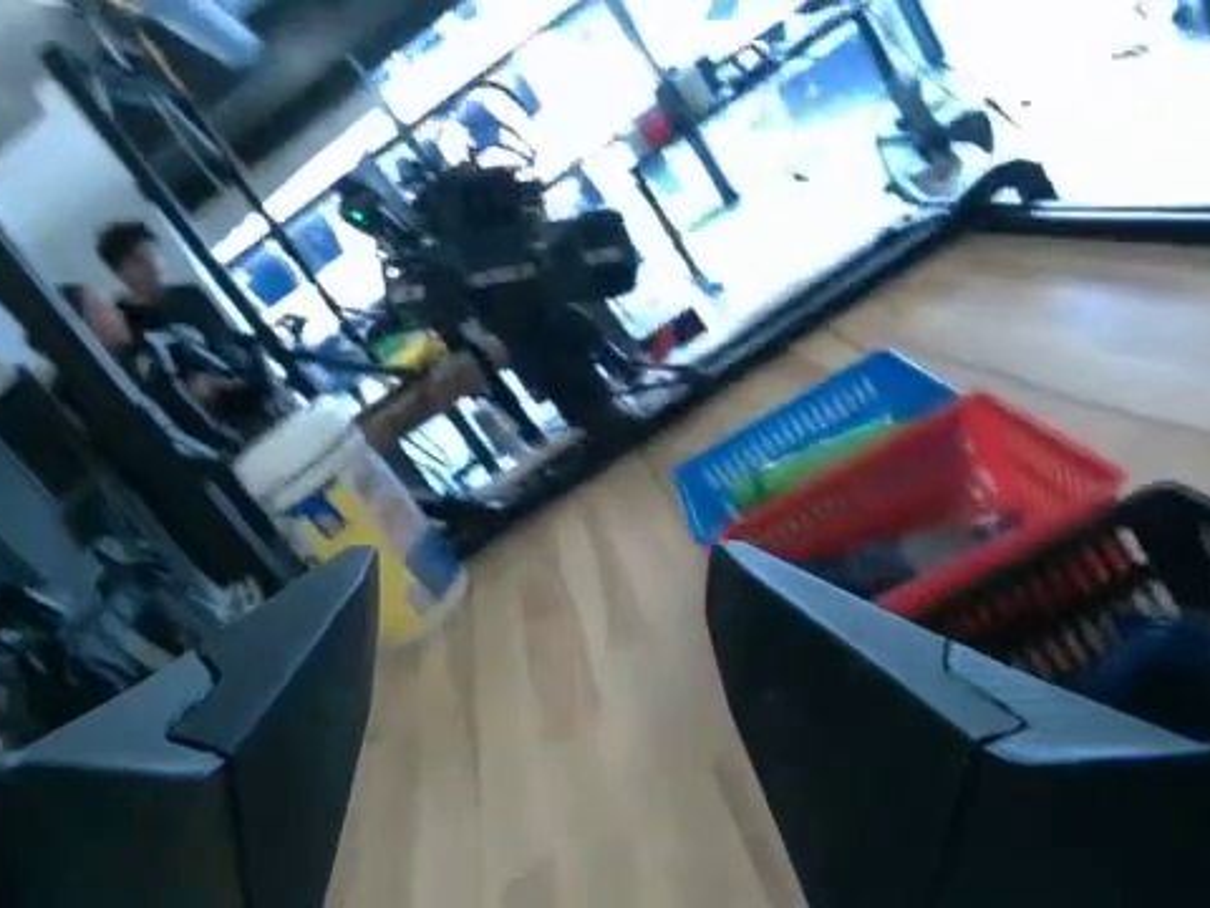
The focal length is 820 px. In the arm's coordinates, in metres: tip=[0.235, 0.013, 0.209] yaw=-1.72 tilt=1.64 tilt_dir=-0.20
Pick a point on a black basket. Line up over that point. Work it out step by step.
Black basket: pixel (1173, 556)
Going straight down, the gripper lands: below the picture
Gap right in the picture: about 0.147 m
Gap up in the picture: about 0.170 m
Picture right, in the arm's axes = (cos(yaw), sin(yaw)) = (cos(-1.72), sin(-1.72)) = (-0.149, -0.989)
Picture up, in the arm's axes = (-sin(yaw), cos(yaw)) = (0.989, -0.149)
Move = gap right * picture right + gap up * picture up = 0.147 * (-0.149, -0.989) + 0.170 * (0.989, -0.149) = (0.146, -0.171) m
New position = tip + move = (0.235, 0.013) + (0.146, -0.171) = (0.381, -0.158) m
Length of the move = sqrt(0.146^2 + (-0.171)^2) = 0.225 m
Lined up to begin with (within 0.02 m)? 0.225 >= 0.02, so no
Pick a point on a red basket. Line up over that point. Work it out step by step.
Red basket: pixel (976, 462)
Going straight down, the gripper lands: below the picture
Gap right in the picture: about 0.146 m
Gap up in the picture: about 0.288 m
Picture right, in the arm's axes = (cos(yaw), sin(yaw)) = (cos(-1.72), sin(-1.72)) = (-0.149, -0.989)
Picture up, in the arm's axes = (-sin(yaw), cos(yaw)) = (0.989, -0.149)
Move = gap right * picture right + gap up * picture up = 0.146 * (-0.149, -0.989) + 0.288 * (0.989, -0.149) = (0.263, -0.187) m
New position = tip + move = (0.235, 0.013) + (0.263, -0.187) = (0.498, -0.174) m
Length of the move = sqrt(0.263^2 + (-0.187)^2) = 0.323 m
Lined up to begin with (within 0.02 m)? 0.323 >= 0.02, so no
